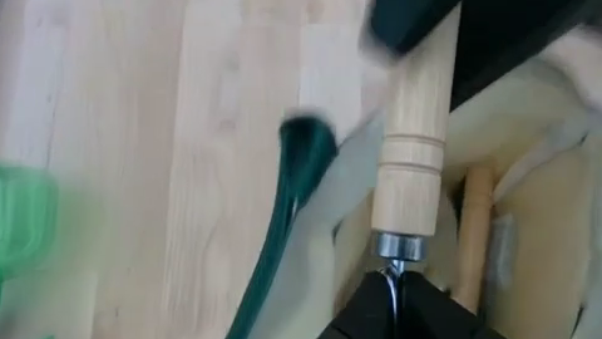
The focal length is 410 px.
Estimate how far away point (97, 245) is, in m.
0.276
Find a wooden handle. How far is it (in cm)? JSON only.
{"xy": [411, 156], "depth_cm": 9.8}
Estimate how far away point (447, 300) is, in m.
0.086
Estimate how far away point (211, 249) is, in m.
0.274
